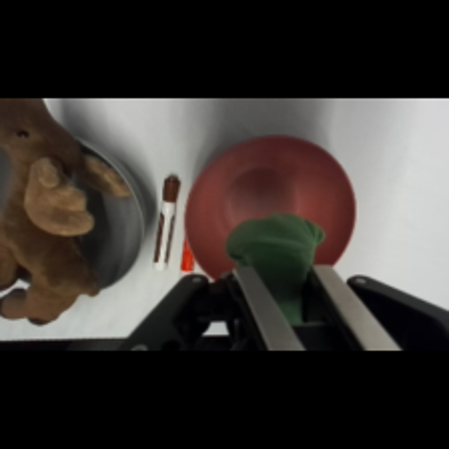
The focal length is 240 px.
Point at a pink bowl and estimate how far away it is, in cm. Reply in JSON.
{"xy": [271, 195], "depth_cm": 29.0}
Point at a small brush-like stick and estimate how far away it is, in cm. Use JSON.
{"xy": [169, 215], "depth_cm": 28.9}
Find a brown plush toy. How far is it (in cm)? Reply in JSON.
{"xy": [45, 211], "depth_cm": 18.4}
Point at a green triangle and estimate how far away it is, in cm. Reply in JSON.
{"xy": [275, 249], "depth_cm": 12.7}
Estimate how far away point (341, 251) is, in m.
0.254
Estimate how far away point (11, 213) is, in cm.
19.6
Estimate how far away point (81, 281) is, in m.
0.221
